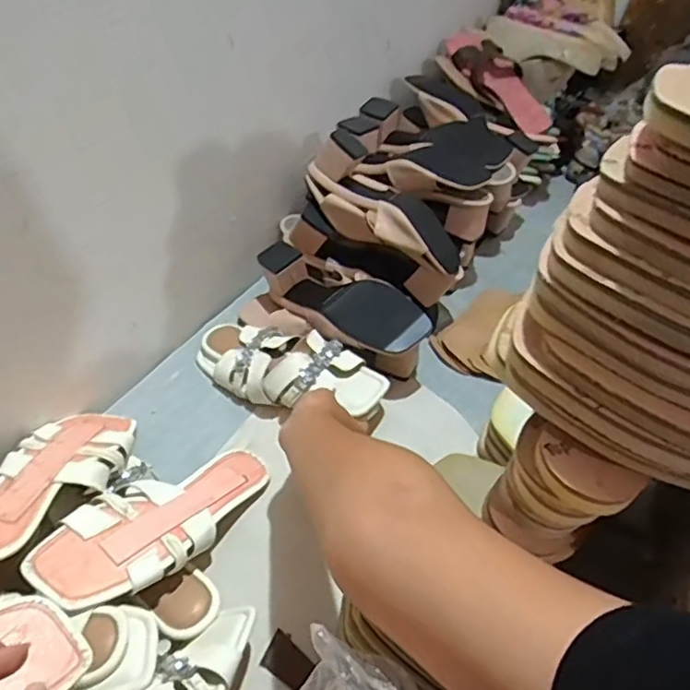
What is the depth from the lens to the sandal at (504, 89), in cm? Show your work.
Edges: (452, 36), (549, 127)
Actual span parallel to the image plane ~ 23.7 cm
Span in the image = sqrt((549 - 452)**2 + (127 - 36)**2) = 133 px
Focal length ~ 610 px
Distance from the camera = focal length * actual span / span in the image = 610 * 23.7 / 133 = 108.7 cm
